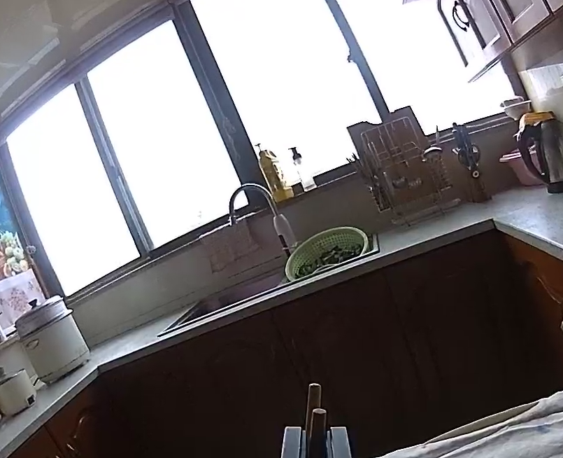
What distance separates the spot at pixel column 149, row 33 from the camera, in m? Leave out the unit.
2.05

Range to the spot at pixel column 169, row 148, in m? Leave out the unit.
2.10

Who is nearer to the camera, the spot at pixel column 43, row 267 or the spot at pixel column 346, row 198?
spot at pixel column 346, row 198

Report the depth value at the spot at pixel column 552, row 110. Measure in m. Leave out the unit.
1.48

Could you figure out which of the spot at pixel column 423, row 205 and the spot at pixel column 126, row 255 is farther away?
spot at pixel column 126, row 255

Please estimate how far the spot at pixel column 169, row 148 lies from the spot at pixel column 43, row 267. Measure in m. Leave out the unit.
1.02

